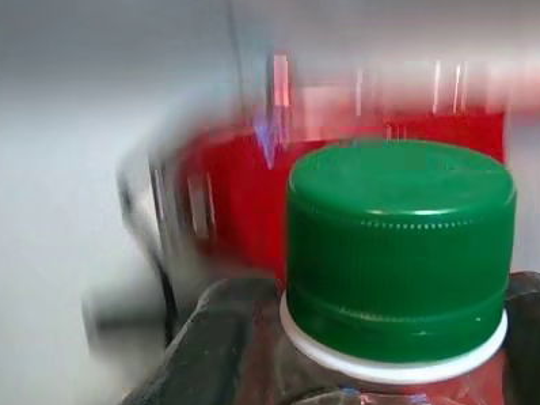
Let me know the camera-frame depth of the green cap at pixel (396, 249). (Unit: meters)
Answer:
0.062 m
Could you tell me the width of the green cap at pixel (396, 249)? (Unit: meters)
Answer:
0.029 m
